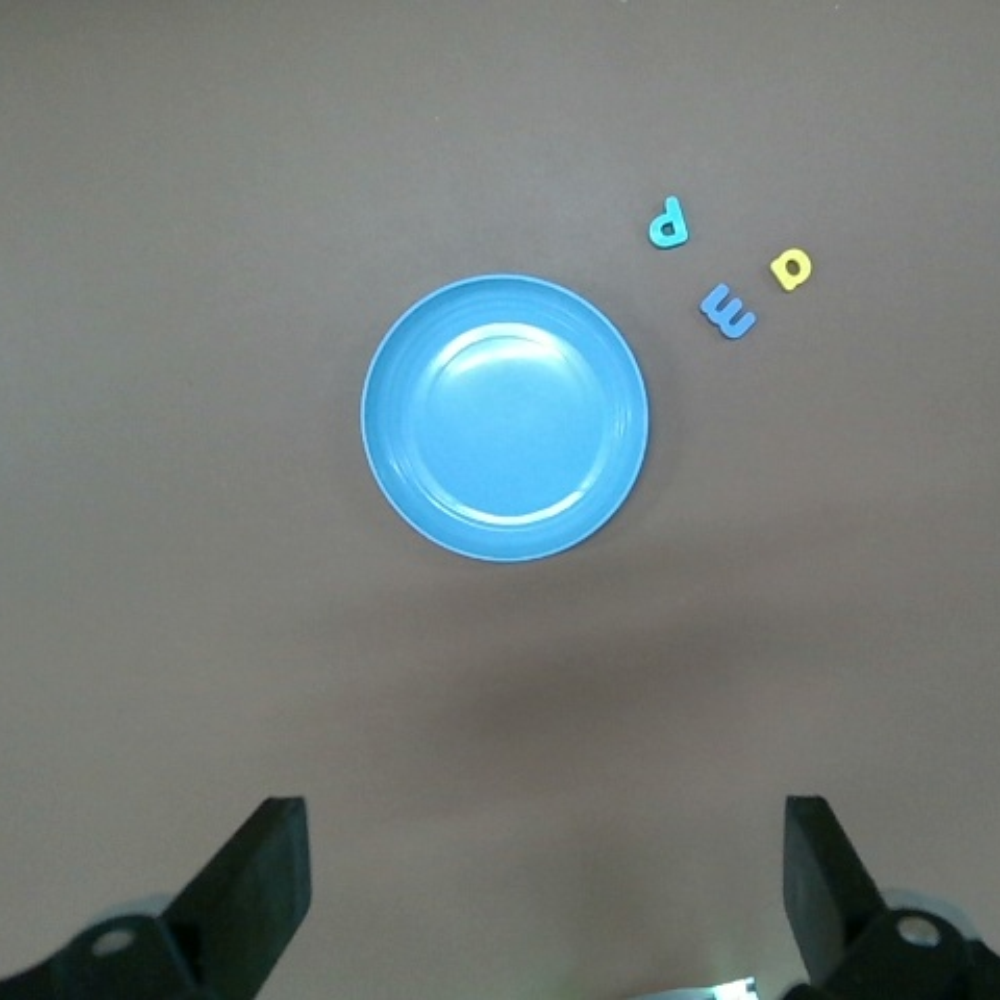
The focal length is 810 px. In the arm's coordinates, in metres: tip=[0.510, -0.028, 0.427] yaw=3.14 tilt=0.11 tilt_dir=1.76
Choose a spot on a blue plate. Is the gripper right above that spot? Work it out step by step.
Blue plate: at (503, 396)
Spot straight below the gripper: (573, 478)
Offset right in the image ≈ -0.048 m
Offset up in the image ≈ 0.059 m
Image right, in the arm's axes = (cos(yaw), sin(yaw)) = (cos(3.14), sin(3.14)) = (-1.000, 0.002)
Image up, in the arm's axes = (-sin(yaw), cos(yaw)) = (-0.002, -1.000)
Move = offset right × image right + offset up × image up = -0.048 × (-1.000, 0.002) + 0.059 × (-0.002, -1.000) = (0.048, -0.059) m
Target = tip + move = (0.510, -0.028) + (0.048, -0.059) = (0.558, -0.087) m
Distance to move = √(0.048² + (-0.059)²) = 0.076 m
Lined up (within 0.02 m)? 0.076 ≥ 0.02, so no
